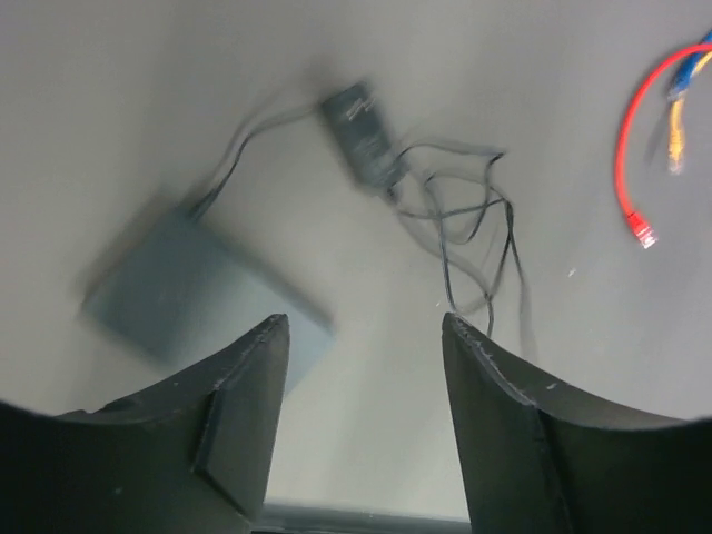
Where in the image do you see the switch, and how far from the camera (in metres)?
(211, 292), 0.313 metres

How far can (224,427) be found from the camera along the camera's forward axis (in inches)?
3.33

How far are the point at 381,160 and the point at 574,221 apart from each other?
23.7 cm

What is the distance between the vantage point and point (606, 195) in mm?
444

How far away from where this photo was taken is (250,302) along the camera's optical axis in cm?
32.5

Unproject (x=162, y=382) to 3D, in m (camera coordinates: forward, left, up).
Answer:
(0.087, 0.040, -0.023)

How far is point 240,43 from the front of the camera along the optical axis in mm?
303

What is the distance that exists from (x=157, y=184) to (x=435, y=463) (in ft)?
1.231

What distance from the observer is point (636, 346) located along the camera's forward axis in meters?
0.513

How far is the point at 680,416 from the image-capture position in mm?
575

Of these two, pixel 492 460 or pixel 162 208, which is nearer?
pixel 492 460

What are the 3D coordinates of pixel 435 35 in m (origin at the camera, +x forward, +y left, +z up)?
(0.346, -0.059, 0.187)

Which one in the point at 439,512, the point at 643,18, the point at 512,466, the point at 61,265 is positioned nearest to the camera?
the point at 512,466

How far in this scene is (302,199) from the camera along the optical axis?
343 mm

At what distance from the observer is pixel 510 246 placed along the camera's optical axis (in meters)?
0.419

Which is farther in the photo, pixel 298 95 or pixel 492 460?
pixel 298 95

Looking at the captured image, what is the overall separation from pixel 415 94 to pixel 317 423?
29.9 centimetres

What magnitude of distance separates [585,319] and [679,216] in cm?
16.2
